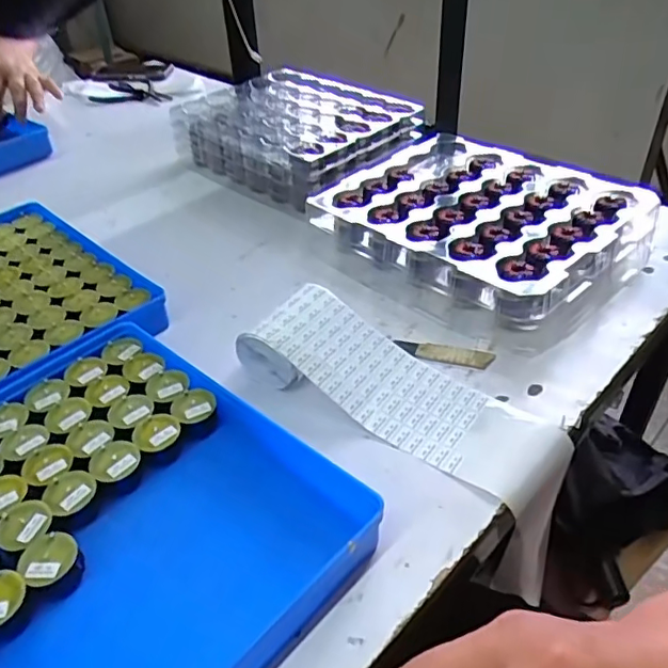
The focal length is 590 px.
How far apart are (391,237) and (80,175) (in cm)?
65.4

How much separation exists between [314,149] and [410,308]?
28.5 cm

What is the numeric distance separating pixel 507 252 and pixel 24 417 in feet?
1.474

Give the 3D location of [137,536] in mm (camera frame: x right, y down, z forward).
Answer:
(-135, 139, 408)

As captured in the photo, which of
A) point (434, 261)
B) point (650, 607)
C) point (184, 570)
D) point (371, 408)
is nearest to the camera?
point (650, 607)

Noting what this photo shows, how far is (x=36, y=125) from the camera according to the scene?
98.2cm

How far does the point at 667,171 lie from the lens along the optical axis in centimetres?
169.2

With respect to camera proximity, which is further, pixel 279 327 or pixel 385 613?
pixel 279 327

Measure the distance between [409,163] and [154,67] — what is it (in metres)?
0.803

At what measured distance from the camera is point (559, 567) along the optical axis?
0.735 meters

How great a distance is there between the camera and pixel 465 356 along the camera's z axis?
0.541 m

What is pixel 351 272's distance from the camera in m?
0.662

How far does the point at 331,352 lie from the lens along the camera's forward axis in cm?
51.1

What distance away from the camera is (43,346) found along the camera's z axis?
0.549 m

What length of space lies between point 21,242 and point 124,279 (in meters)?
0.173

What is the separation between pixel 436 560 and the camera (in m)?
0.394

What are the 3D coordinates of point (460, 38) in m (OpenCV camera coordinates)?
(0.162, -0.378, 0.761)

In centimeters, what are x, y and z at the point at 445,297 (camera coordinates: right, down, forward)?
(11.0, -3.6, 58.4)

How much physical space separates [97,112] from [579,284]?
3.281 ft

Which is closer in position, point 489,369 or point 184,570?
point 184,570

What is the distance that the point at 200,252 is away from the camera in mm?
711

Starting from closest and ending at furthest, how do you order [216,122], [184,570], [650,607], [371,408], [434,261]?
[650,607], [184,570], [371,408], [434,261], [216,122]

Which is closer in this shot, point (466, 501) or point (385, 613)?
point (385, 613)
